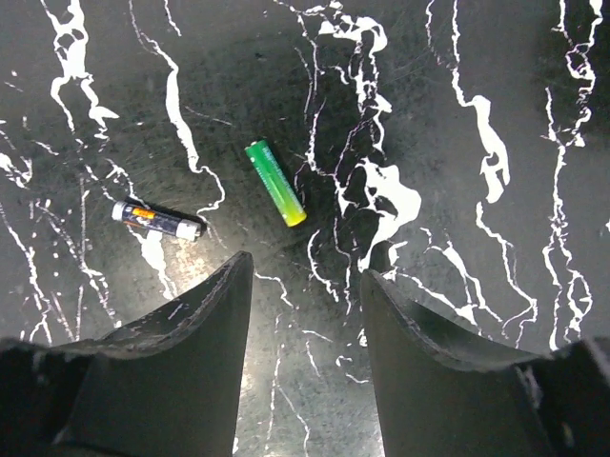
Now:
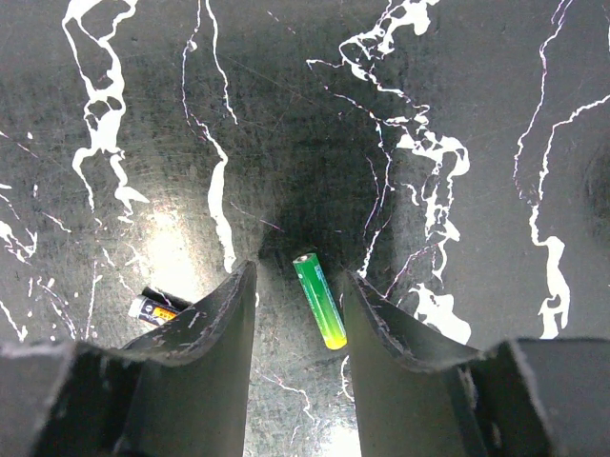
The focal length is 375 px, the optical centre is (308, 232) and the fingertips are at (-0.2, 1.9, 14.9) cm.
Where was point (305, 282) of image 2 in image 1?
[257, 165]
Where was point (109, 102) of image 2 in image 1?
[73, 34]
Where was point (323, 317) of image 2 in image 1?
[279, 195]
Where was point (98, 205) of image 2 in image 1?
[77, 126]
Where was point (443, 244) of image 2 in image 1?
[378, 117]
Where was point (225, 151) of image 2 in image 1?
[174, 61]
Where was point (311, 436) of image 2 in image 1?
[293, 323]
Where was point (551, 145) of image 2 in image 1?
[457, 9]
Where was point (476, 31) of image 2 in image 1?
out of view
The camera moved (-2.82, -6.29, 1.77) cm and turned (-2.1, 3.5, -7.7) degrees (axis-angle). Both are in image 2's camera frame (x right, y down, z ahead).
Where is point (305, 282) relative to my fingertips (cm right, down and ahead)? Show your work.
In image 1: (257, 165)
Lens distortion: small
Without the rotation = (257, 165) rotated by (2.1, -3.5, 7.7) degrees = (244, 142)
Parallax in y = 142 − 282 = -140 px
Pixels from centre = 142 − 232 = -90 px
Depth = (focal length × move down − pixels from centre × move ahead) ÷ parallax = (375 × (-6.29) − (-90) × 1.77) ÷ (-140) = (-2358.75 − (-159.3)) ÷ (-140) = -2199.45 ÷ (-140) = 15.7 cm
Right of the camera = (x − centre x) × depth ÷ focal length = (305 − 308) × 15.7 ÷ 375 = -0.1 cm
Down from the camera = (y − centre y) × depth ÷ focal length = (282 − 232) × 15.7 ÷ 375 = 2.1 cm
From the fingertips = (right, down, depth) − fingertips = (-0.1, 2.1, 15.7) − (-0.2, 1.9, 14.9) = (0.1, 0.2, 0.8) cm
Between the fingers? yes
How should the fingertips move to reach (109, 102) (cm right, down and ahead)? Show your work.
In image 1: (73, 34)
Lens distortion: small
Without the rotation = (73, 34) rotated by (2.1, -3.5, 7.7) degrees = (66, -26)
Parallax in y = -26 − 102 = -128 px
Pixels from centre = -26 − 232 = -258 px
Depth = (focal length × move down − pixels from centre × move ahead) ÷ parallax = (375 × (-6.29) − (-258) × 1.77) ÷ (-128) = (-2358.75 − (-456.66)) ÷ (-128) = -1902.09 ÷ (-128) = 14.9 cm
Right of the camera ≈ -8.1 cm
Down from the camera ≈ -5.2 cm
From the fingertips = (right, down, depth) − fingertips = (-8.1, -5.2, 14.9) − (-0.2, 1.9, 14.9) = (-7.9, -7.1, 0.0) cm
Between the fingers? no
